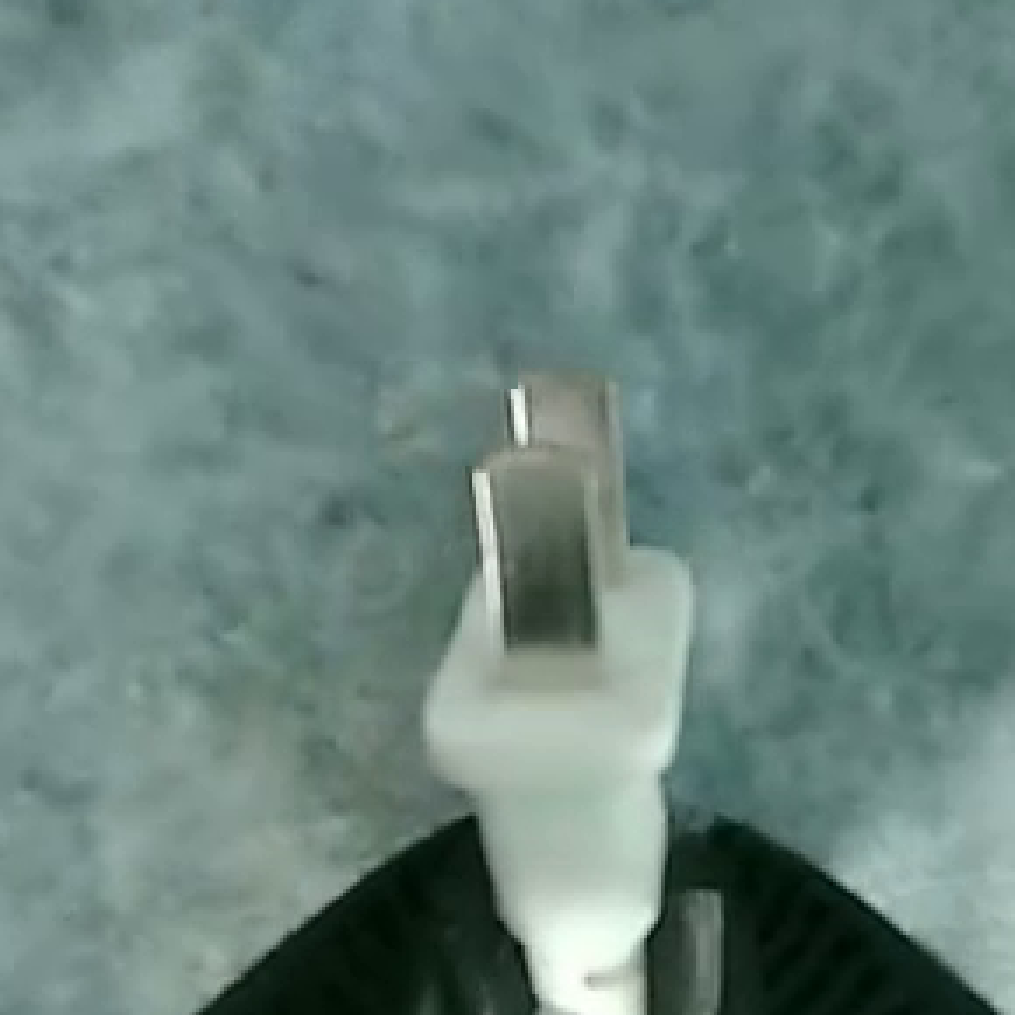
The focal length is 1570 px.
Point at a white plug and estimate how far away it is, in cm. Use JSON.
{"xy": [558, 694], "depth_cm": 9.7}
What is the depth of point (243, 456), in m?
0.116
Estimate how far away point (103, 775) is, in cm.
12.5
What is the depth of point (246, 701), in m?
0.123
